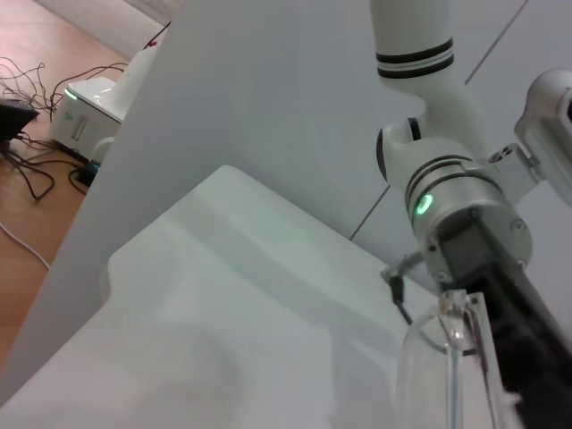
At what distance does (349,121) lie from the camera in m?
0.77

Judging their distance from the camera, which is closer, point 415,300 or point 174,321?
point 174,321

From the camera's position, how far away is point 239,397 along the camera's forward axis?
0.40m

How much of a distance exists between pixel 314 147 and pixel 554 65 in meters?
0.33

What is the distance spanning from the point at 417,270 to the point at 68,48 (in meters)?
2.83

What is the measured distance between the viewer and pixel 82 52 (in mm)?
3099

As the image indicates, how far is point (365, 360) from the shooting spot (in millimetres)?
548

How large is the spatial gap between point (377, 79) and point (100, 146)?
5.157ft

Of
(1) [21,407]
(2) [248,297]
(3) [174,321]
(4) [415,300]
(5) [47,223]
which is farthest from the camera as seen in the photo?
(5) [47,223]

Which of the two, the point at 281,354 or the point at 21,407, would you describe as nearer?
the point at 21,407

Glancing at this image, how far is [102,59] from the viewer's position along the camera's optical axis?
10.452 ft

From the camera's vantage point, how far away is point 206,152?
2.695 feet

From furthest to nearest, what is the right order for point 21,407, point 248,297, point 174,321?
point 248,297, point 174,321, point 21,407

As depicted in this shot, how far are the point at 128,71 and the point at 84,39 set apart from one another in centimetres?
144.0

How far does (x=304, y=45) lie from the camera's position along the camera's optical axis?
747 mm

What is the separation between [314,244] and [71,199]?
55.96 inches

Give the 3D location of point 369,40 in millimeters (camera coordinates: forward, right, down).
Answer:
(734, 105, -237)

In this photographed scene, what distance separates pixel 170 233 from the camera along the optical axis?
539 millimetres

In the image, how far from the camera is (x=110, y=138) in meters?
2.06

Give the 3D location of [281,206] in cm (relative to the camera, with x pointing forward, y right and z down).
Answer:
(78.7, -1.5, -1.5)

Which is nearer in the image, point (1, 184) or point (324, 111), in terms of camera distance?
point (324, 111)

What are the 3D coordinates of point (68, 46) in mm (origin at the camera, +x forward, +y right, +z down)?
(3063, -1253, -955)

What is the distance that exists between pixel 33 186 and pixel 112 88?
0.54 m
